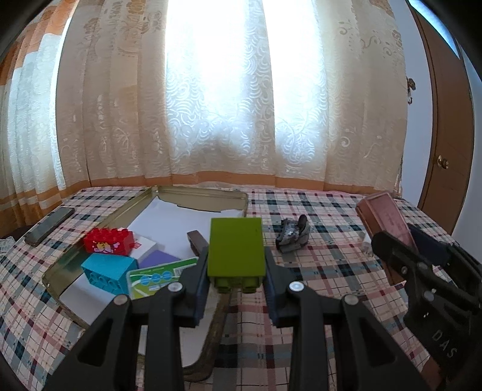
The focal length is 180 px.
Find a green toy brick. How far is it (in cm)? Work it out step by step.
Location: (236, 248)
Opposite edges: (207, 255), (264, 255)
Span in the image = 264 − 207 = 57 px
Real span ≈ 3.1 cm
Distance from the camera = focal length × real span / span in the image = 180 × 3.1 / 57 = 9.8 cm
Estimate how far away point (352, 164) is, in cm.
44.7
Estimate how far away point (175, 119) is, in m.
0.388
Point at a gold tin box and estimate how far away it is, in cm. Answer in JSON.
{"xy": [199, 195], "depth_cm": 34.8}
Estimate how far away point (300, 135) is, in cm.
41.4
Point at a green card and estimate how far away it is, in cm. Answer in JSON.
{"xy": [157, 275], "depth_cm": 15.0}
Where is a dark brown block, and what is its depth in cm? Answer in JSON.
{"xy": [196, 239], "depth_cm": 23.6}
